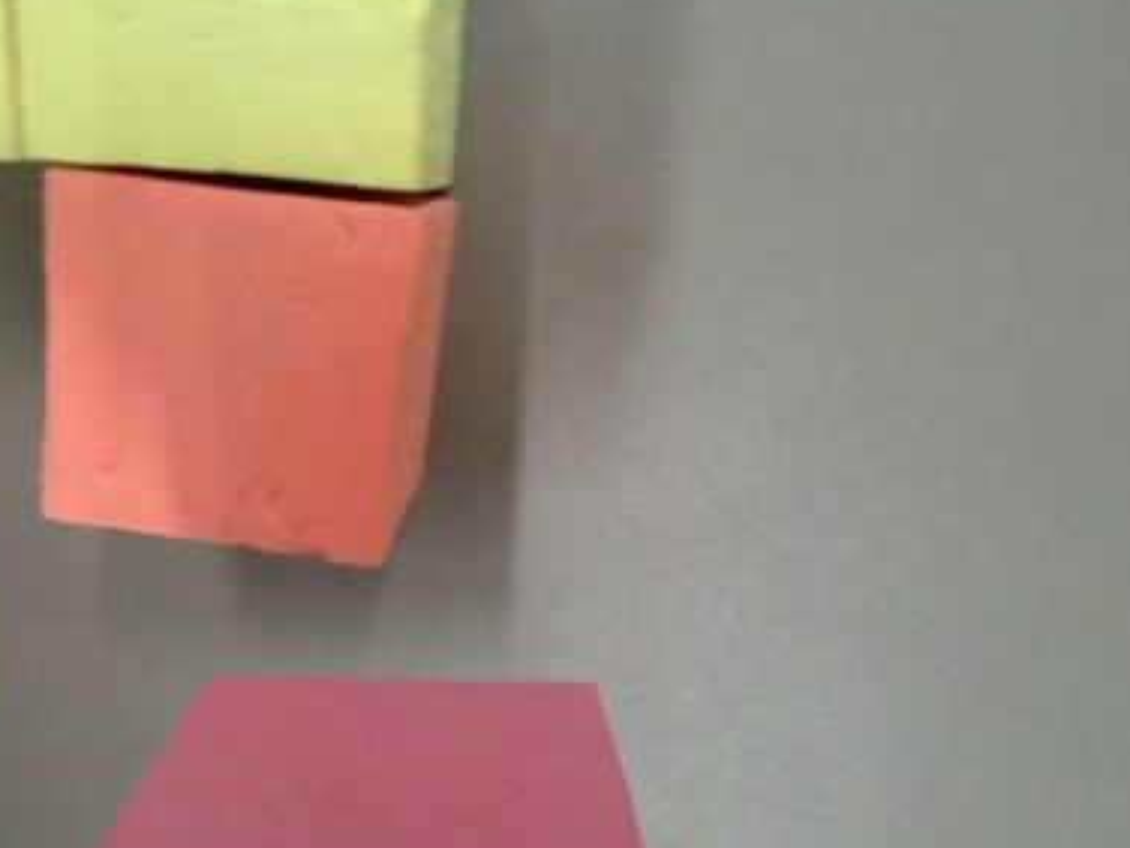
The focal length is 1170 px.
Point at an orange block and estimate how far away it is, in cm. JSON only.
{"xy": [244, 332], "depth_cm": 18.7}
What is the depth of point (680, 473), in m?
0.247
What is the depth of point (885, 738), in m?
0.265
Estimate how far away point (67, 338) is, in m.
0.191
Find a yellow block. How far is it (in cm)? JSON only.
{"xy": [217, 16], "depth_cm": 17.0}
